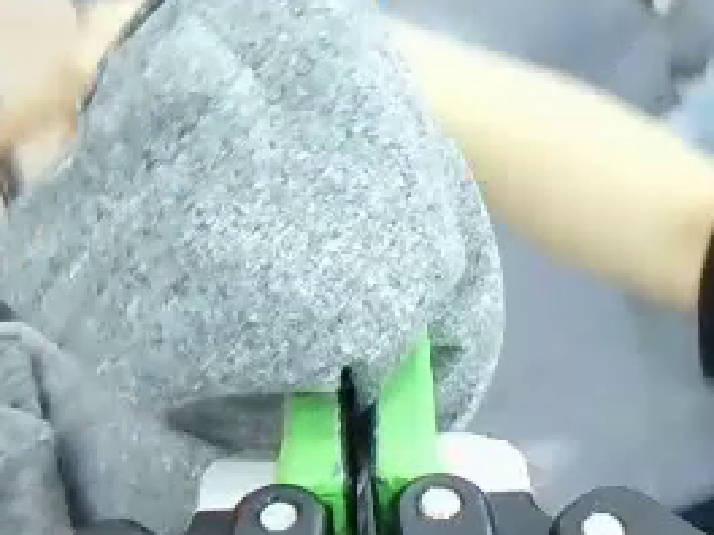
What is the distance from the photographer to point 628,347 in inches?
85.44

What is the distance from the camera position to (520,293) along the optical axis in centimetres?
207.9

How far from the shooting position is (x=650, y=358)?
86.24 inches

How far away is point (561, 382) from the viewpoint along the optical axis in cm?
203.7

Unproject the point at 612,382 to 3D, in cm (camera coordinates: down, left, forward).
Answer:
(25.8, -55.4, 210.1)

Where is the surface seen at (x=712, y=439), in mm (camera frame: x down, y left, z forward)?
(413, -818, 2176)

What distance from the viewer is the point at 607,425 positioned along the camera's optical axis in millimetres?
2043

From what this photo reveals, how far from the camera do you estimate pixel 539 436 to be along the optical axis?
1956 millimetres

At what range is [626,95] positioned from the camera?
2539 millimetres

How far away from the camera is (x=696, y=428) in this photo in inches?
85.08

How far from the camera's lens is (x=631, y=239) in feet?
1.697
